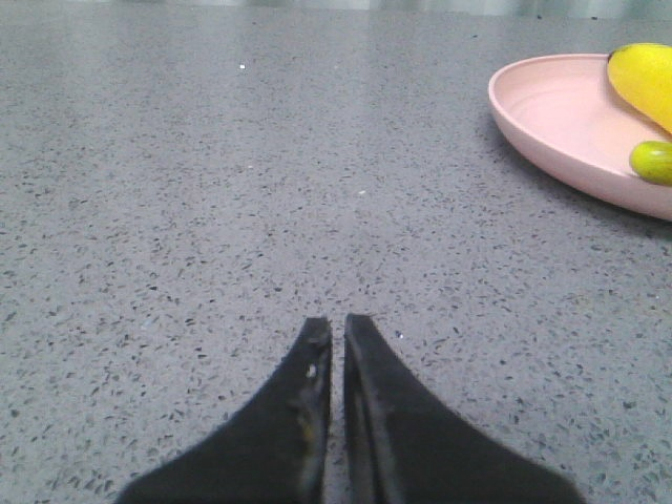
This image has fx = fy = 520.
When the gripper slides sideways to push the banana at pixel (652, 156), which side of the gripper trails, right or left, from the camera's view?
A. left B. right
A

Assuming x increases rightward, does the banana have a smaller x-coordinate than the image's centre pixel?
A. no B. yes
A

